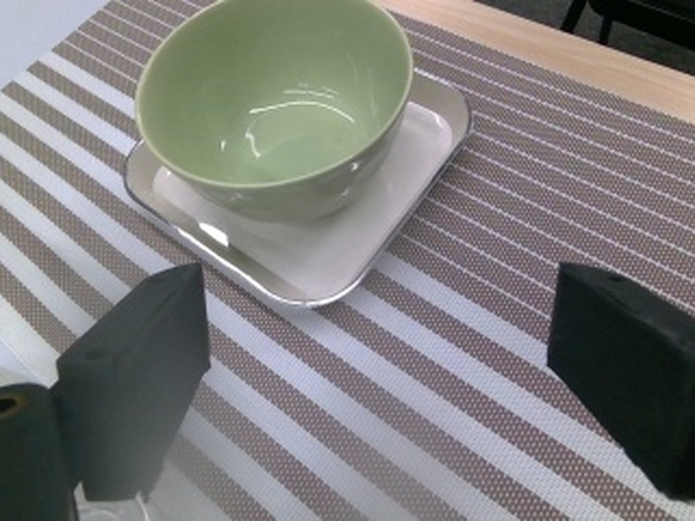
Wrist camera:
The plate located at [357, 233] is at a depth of 0.239 m.
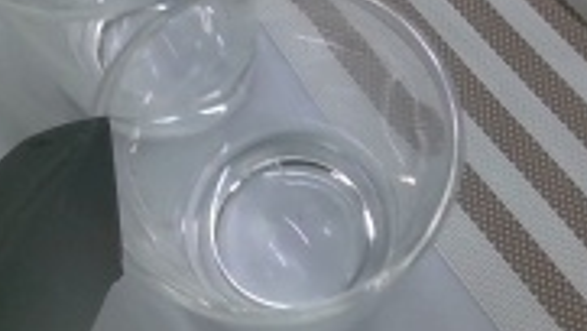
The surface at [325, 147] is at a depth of 0.219 m.
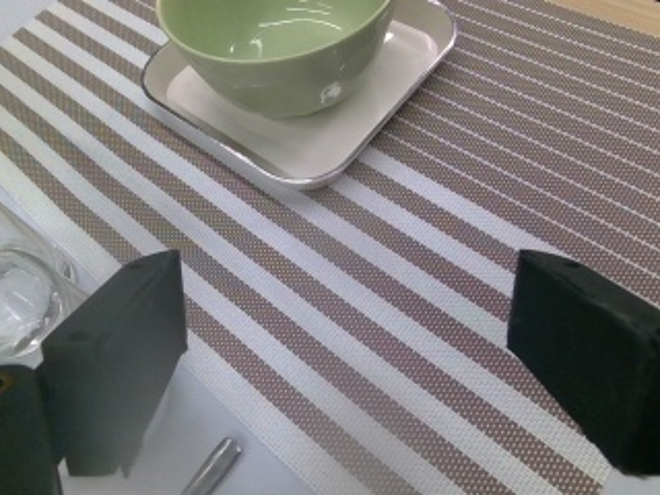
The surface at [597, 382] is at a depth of 0.079 m.
